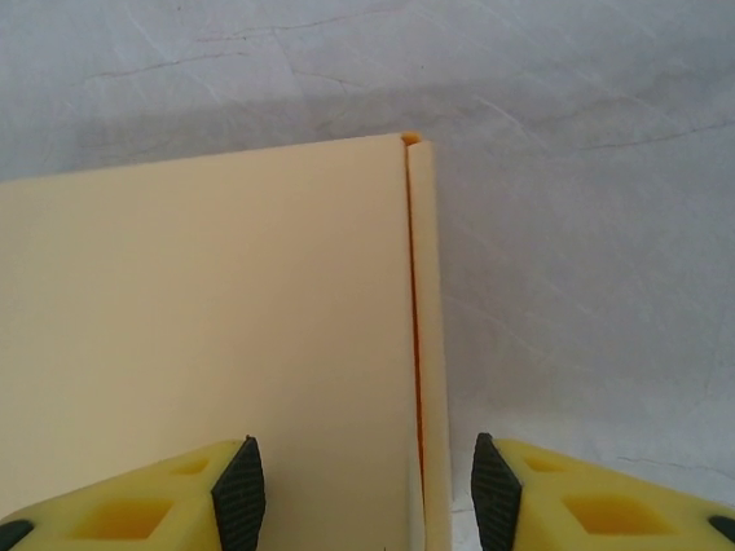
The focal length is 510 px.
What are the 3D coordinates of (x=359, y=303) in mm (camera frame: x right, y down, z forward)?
(-2, 6, 113)

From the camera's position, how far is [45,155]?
0.191 meters

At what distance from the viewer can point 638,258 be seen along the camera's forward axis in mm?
146

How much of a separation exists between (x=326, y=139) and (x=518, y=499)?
0.129m

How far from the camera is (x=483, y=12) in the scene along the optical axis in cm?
15.9

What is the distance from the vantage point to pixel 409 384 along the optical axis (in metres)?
0.109

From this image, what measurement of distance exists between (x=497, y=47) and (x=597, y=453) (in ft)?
0.410

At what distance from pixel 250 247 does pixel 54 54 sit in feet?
0.467

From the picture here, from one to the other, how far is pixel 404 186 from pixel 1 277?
0.345 feet

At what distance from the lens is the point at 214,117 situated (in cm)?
17.7

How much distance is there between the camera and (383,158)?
120mm

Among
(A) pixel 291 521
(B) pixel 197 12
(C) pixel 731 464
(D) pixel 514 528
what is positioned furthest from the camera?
(B) pixel 197 12

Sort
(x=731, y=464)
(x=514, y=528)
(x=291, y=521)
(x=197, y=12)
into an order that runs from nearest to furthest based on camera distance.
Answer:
(x=514, y=528), (x=291, y=521), (x=731, y=464), (x=197, y=12)

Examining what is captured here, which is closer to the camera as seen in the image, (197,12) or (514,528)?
(514,528)

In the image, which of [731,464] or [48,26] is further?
[48,26]

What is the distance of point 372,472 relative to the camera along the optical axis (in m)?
0.105

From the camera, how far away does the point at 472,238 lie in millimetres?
156

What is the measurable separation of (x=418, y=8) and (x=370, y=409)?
0.422 feet

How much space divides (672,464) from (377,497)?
9.1 centimetres

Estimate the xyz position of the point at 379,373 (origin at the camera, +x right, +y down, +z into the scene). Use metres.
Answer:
(0.003, 0.021, 0.109)

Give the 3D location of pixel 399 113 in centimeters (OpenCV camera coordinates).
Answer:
(1.0, -5.2, 16.3)

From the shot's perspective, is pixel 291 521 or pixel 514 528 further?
pixel 291 521

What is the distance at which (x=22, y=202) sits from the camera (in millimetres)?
131
